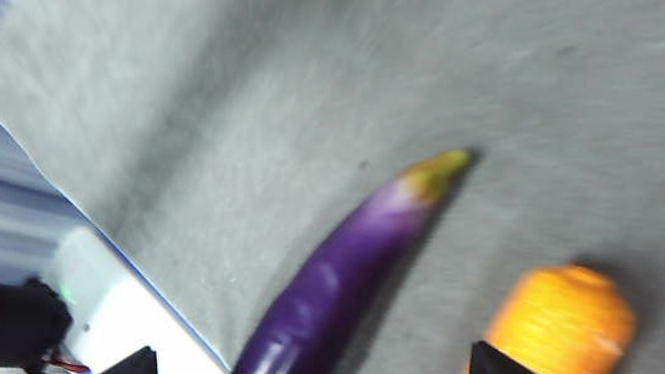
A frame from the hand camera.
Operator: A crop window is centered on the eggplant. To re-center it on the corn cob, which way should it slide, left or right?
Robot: right
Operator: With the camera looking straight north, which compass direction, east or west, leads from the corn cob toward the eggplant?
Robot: west
